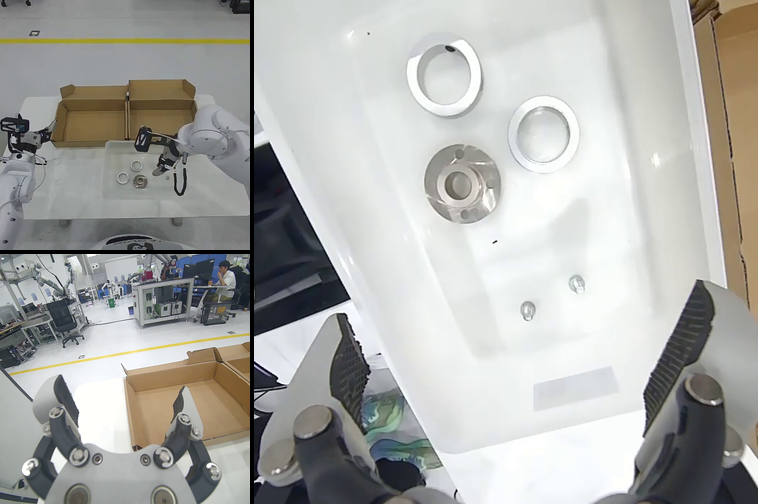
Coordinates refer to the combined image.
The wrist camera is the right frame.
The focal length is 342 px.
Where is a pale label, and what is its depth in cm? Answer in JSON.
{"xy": [574, 387], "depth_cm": 24.2}
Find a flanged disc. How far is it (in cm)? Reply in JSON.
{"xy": [462, 184], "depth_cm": 23.9}
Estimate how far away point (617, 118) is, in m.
0.24
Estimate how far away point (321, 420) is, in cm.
7.9
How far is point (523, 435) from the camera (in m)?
0.21
